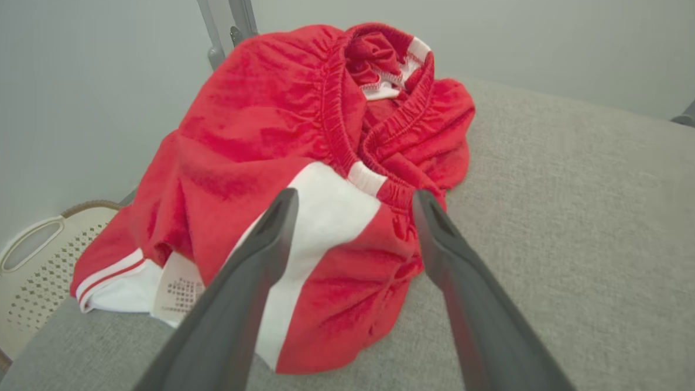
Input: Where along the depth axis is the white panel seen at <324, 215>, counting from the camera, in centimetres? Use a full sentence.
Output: The depth of the white panel seen at <324, 215> is 12.3 cm.
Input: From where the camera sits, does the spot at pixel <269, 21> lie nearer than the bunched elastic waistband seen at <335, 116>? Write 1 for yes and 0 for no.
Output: 0
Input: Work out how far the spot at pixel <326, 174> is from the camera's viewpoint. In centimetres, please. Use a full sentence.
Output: Along the camera's viewing axis, the spot at pixel <326, 174> is 13.0 cm out.
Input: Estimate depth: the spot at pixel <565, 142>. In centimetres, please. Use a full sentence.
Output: The spot at pixel <565, 142> is at a depth of 24.7 cm.
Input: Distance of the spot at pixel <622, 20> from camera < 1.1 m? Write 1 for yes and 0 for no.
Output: 1
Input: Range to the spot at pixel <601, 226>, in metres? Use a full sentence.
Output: The spot at pixel <601, 226> appears at a camera distance of 0.191 m.
